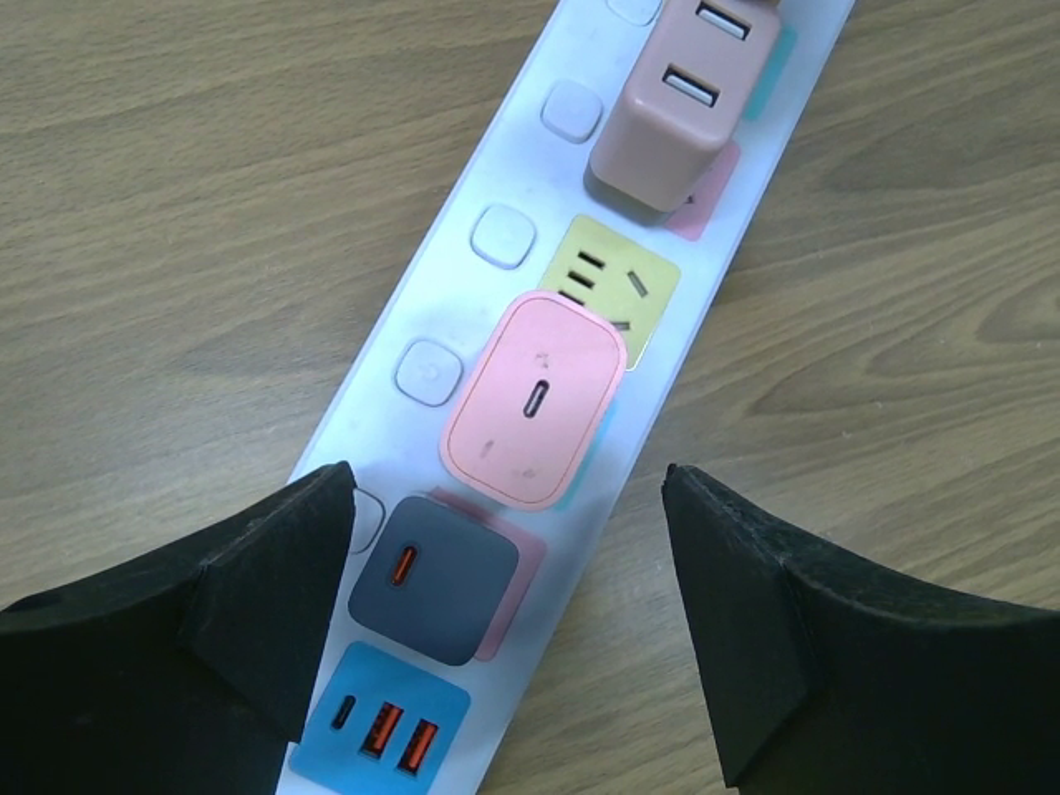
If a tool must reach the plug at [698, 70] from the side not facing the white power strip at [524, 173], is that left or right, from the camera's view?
right

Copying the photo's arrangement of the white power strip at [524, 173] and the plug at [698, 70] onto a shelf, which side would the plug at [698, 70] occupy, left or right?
right

